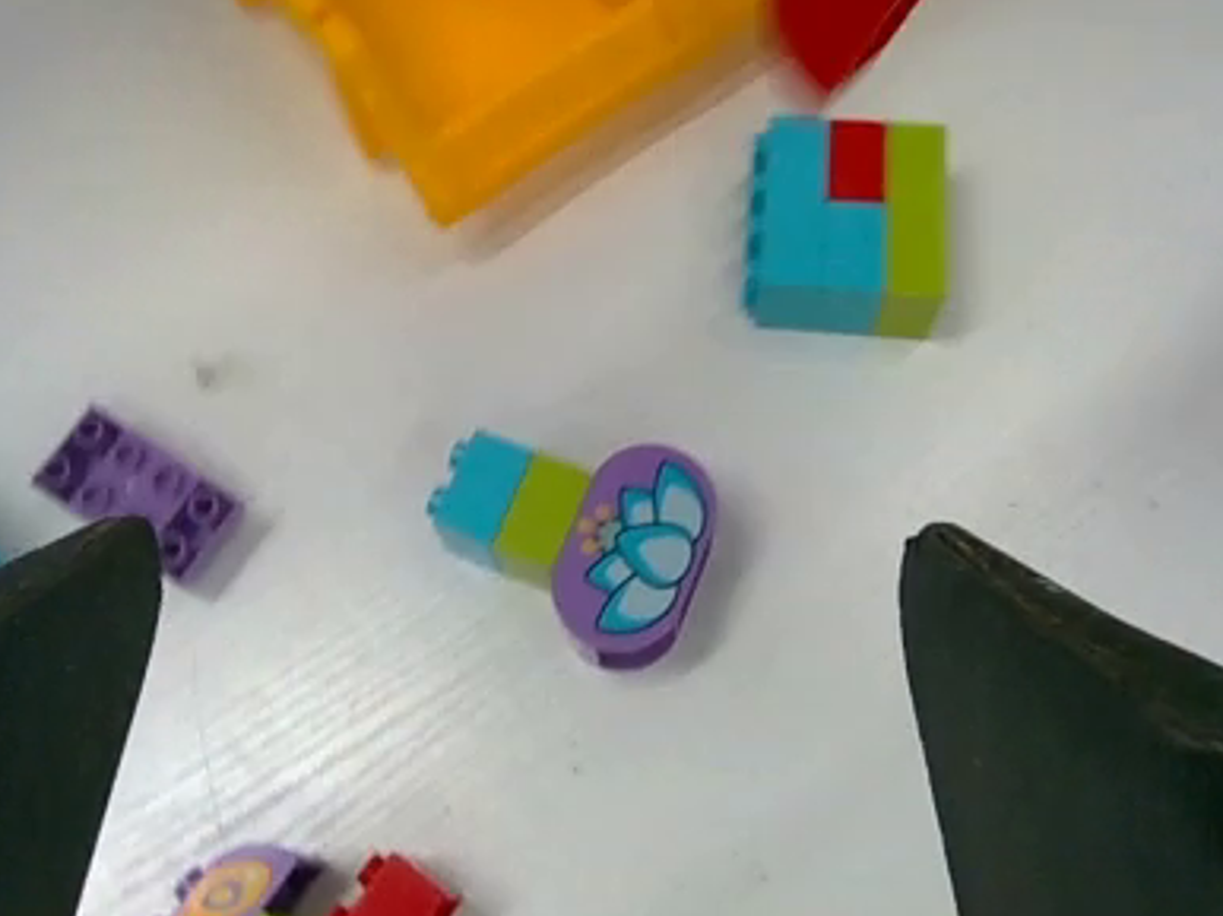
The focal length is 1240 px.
From the camera's view, which side of the purple two-by-four brick at column 109, row 473 should I push, right or left, to slide it toward the lime brick at column 546, row 505? -> left
From the camera's view, can you rule out the purple two-by-four brick at column 109, row 473 being to the right of the lime brick at column 546, row 505? -> yes
